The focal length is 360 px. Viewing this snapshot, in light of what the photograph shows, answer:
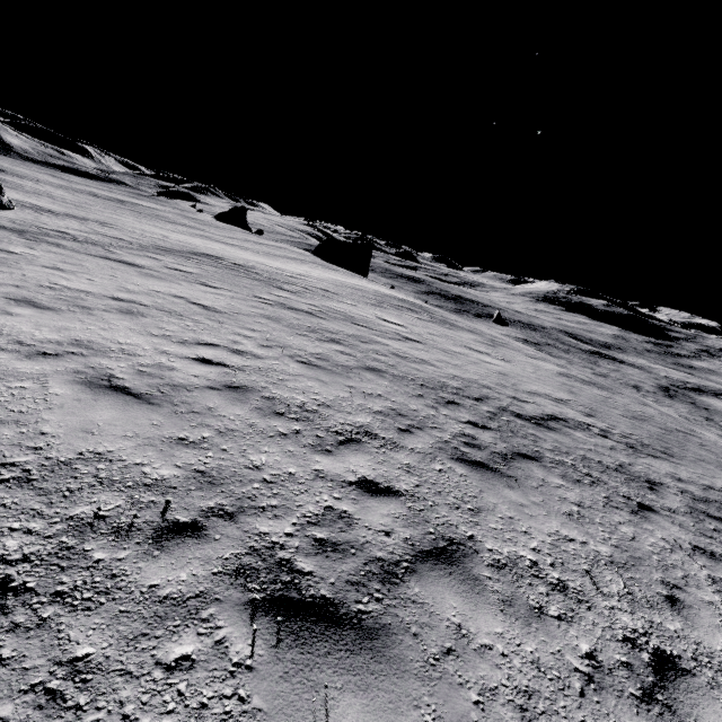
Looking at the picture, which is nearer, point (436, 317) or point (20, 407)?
point (20, 407)

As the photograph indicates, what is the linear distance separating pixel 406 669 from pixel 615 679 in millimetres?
2005

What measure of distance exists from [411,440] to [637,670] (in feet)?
12.3

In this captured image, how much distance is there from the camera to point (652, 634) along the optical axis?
12.6ft

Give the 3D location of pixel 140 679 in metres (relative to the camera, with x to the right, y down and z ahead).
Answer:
(-1.36, 1.96, 2.22)

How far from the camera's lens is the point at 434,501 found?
4.85 meters

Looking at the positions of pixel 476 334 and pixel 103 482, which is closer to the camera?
pixel 103 482

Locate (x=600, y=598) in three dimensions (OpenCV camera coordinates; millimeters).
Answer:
(2729, 2703, 4109)

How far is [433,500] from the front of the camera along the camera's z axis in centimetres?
487

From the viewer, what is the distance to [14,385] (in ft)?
14.9

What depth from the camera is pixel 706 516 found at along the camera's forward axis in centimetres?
739

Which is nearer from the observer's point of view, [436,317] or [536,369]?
[536,369]

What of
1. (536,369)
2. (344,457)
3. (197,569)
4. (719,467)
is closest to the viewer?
(197,569)

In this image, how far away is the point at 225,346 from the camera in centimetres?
794

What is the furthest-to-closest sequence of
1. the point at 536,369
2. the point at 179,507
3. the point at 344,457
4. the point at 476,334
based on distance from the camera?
the point at 476,334 > the point at 536,369 > the point at 344,457 > the point at 179,507

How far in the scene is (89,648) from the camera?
229 centimetres

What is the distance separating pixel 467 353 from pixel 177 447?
1421cm

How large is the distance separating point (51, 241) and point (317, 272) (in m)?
23.8

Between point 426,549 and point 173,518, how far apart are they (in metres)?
2.62

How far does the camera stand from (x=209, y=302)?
11.2 metres

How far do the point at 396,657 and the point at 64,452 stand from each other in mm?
3722

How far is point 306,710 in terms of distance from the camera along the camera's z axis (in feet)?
7.63

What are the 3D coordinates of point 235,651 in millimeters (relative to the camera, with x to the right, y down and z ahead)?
(-876, 2023, 2514)
